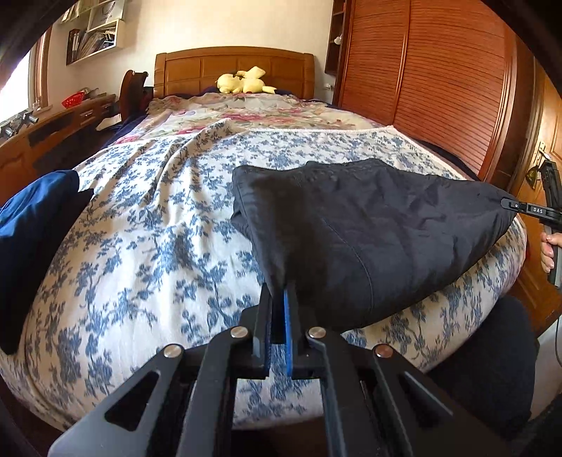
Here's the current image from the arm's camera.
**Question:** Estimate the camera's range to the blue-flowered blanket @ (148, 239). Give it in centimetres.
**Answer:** ~25.3 cm

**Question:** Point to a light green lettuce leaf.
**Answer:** Not in this picture

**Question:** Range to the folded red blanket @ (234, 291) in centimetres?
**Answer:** Not found

